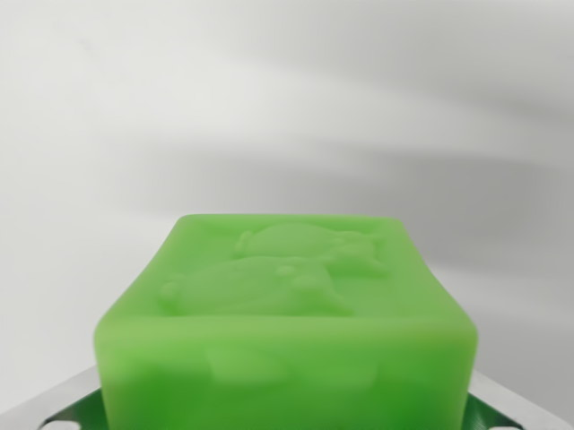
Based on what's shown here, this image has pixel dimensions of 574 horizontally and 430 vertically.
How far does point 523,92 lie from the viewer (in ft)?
0.720

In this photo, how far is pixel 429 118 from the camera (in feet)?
0.731

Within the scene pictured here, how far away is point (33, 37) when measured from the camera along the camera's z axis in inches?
8.35

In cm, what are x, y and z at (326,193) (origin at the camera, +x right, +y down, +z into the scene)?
(1.7, -1.2, 23.3)

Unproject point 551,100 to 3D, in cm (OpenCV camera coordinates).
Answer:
(12.4, -5.6, 22.0)

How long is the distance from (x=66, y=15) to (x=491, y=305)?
0.258m

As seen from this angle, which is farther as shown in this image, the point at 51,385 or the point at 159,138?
the point at 51,385

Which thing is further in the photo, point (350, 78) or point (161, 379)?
point (350, 78)

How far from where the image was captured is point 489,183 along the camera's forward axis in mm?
232

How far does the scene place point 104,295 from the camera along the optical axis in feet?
0.815

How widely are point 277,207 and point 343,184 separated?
3.6cm

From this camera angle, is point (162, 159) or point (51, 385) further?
point (51, 385)

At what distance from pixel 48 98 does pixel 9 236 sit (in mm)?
76

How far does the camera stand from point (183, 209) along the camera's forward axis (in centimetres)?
23.5

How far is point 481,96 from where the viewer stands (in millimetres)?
220

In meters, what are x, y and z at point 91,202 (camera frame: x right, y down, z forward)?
(-0.103, -0.007, 0.234)

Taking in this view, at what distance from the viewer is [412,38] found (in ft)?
0.697

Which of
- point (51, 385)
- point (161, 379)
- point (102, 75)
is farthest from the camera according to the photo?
point (51, 385)

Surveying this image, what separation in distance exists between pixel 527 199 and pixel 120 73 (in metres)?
0.211

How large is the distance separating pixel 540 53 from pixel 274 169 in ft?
0.449

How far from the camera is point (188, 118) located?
0.222 m

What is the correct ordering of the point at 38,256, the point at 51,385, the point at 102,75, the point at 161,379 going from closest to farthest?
the point at 161,379, the point at 102,75, the point at 38,256, the point at 51,385

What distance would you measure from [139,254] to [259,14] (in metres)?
0.135
